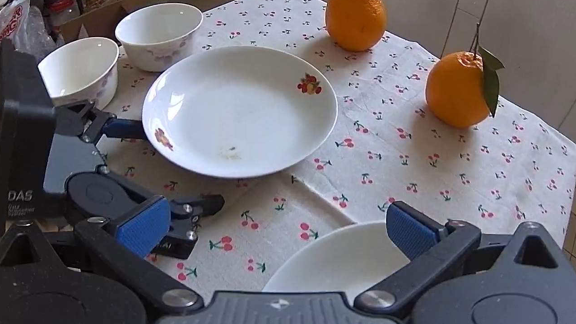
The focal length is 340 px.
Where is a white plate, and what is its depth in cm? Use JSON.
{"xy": [244, 111], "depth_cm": 34.7}
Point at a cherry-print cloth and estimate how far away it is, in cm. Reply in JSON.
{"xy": [497, 175], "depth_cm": 29.7}
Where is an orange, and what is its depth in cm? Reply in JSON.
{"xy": [354, 9], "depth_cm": 38.7}
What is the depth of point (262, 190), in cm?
28.2
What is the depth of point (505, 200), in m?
0.27
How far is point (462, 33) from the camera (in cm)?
90.8
